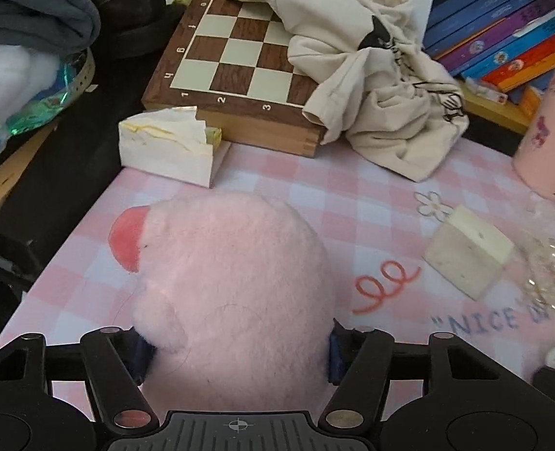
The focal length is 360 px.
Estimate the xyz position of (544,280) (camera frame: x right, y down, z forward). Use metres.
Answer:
(0.215, 0.043, 0.231)

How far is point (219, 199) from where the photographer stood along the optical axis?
0.384 ft

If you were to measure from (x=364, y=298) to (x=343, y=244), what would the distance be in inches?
1.69

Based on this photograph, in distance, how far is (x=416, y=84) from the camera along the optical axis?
31.7 cm

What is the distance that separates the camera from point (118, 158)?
0.26 m

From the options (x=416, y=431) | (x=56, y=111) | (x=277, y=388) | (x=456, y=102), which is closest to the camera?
(x=416, y=431)

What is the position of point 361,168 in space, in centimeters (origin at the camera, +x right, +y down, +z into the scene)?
(7.3, -4.9, 30.7)

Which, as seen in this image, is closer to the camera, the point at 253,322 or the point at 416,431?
the point at 416,431

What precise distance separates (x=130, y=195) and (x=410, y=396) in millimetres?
223

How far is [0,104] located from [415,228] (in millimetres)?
314

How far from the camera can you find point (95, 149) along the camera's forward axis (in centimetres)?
24.2

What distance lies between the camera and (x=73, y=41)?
23.0 cm

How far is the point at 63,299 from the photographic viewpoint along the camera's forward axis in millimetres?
180

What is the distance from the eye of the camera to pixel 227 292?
0.11 metres

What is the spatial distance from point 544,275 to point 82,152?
1.230 ft

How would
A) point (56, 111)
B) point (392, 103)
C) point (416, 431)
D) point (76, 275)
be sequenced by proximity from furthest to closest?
1. point (392, 103)
2. point (56, 111)
3. point (76, 275)
4. point (416, 431)

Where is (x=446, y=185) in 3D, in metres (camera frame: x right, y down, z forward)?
(0.158, -0.036, 0.311)

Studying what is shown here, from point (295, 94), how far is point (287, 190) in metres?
0.07

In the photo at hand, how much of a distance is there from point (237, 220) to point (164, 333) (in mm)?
42

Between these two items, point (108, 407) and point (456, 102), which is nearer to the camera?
point (108, 407)

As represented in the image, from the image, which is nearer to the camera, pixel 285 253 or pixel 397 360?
pixel 397 360

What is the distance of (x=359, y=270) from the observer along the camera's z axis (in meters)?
0.23

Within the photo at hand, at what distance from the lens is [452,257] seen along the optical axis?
22.3 cm
